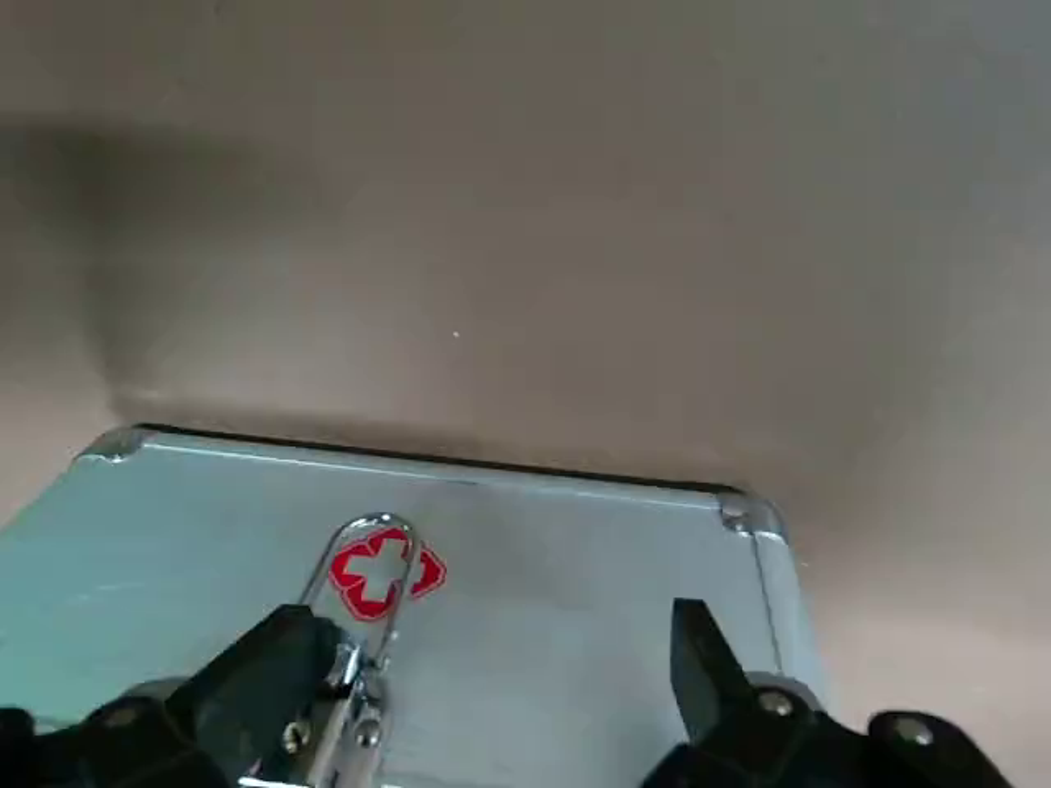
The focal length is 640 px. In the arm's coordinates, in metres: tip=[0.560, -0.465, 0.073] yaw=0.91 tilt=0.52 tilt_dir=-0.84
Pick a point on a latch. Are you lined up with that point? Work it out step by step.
Latch: at (355, 672)
Going straight down, the gripper lands at: (527, 428)
Gap right in the picture ≈ -0.029 m
Gap up in the picture ≈ -0.001 m
Picture right, in the arm's axes = (cos(yaw), sin(yaw)) = (cos(0.91), sin(0.91)) = (0.614, 0.790)
Picture up, in the arm's axes = (-sin(yaw), cos(yaw)) = (-0.790, 0.614)
Move = gap right × picture right + gap up × picture up = -0.029 × (0.614, 0.790) + (-0.001) × (-0.790, 0.614) = (-0.017, -0.024) m
Goal = tip + move = (0.560, -0.465) + (-0.017, -0.024) = (0.543, -0.489) m
Distance to move = √((-0.017)² + (-0.024)²) = 0.029 m
Lined up (within 0.02 m)? 0.029 ≥ 0.02, so no
